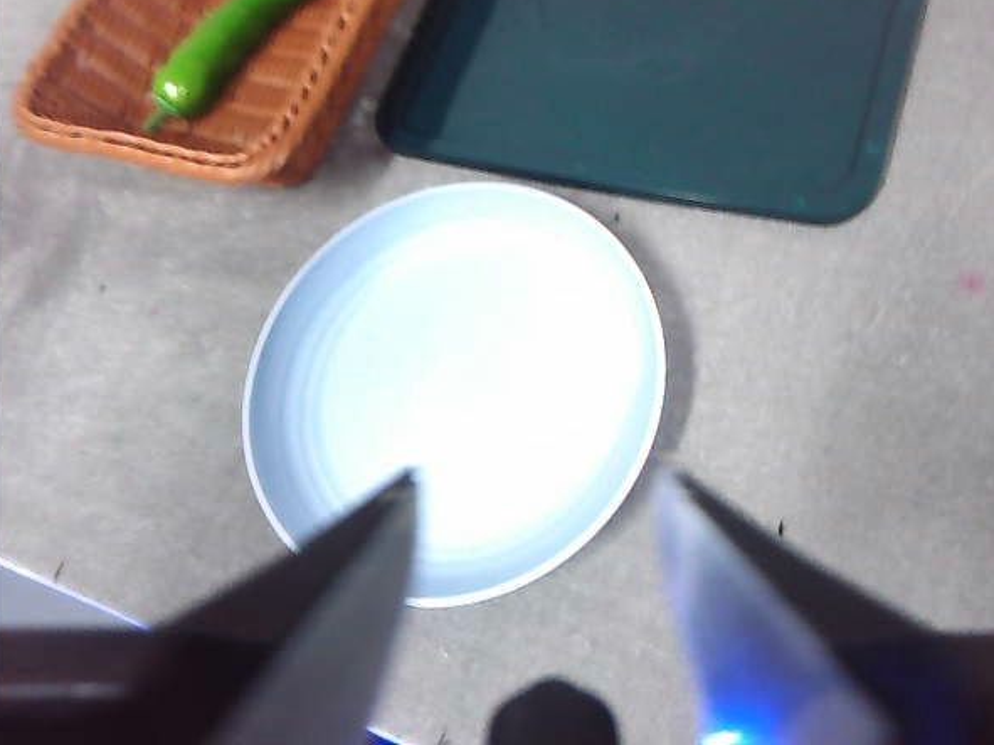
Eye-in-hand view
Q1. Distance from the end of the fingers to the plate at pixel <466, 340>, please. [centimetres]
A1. Around 25.6 centimetres to the plate at pixel <466, 340>.

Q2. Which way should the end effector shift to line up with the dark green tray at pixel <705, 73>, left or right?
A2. That's right.

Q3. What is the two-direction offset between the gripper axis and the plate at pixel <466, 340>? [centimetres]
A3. Shift 3.7 centimetres left and 6.4 centimetres down.

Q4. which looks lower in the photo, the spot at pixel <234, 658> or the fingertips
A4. The spot at pixel <234, 658> is lower in the photo.

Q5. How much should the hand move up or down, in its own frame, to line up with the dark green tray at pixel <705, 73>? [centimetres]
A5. Move the gripper 5.8 centimetres up.

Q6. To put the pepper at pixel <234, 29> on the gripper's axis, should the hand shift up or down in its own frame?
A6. It's up in the gripper's frame.

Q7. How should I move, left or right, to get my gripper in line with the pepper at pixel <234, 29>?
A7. I'm going with left.

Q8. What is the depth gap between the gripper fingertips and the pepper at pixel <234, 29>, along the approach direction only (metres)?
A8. Approximately 0.383 metres.

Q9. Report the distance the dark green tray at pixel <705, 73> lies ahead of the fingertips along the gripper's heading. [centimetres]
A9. 30.8 centimetres in the pointing direction.

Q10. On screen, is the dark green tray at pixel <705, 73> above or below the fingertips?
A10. In the frame, the dark green tray at pixel <705, 73> is above the fingertips.

